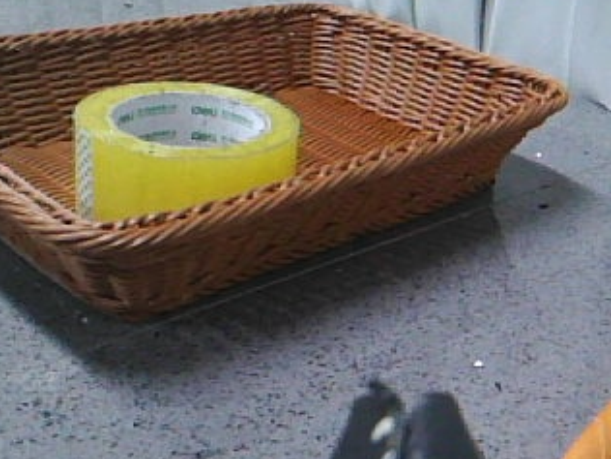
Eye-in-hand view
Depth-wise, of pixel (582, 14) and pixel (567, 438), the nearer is pixel (567, 438).
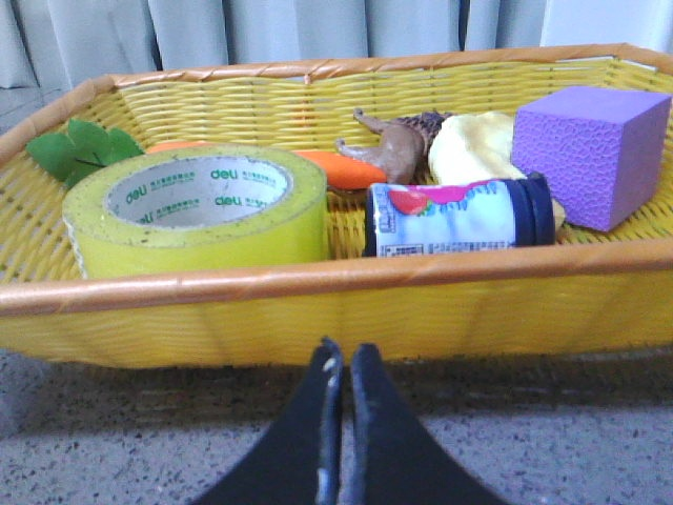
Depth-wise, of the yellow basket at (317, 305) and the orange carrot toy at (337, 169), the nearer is the yellow basket.
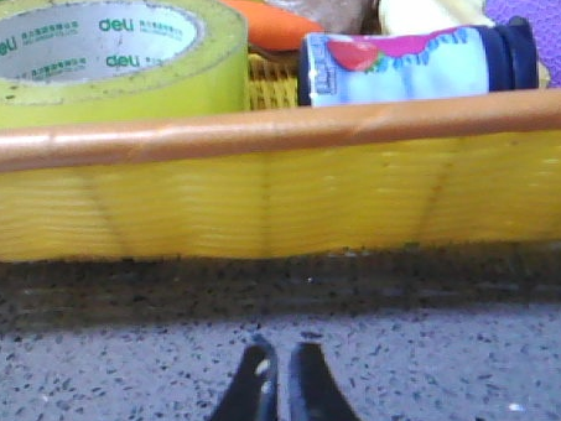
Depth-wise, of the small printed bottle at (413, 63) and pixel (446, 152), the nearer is pixel (446, 152).
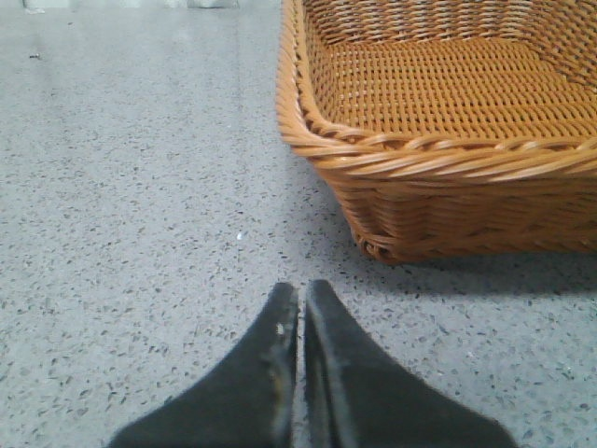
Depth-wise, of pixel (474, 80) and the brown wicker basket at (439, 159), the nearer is the brown wicker basket at (439, 159).
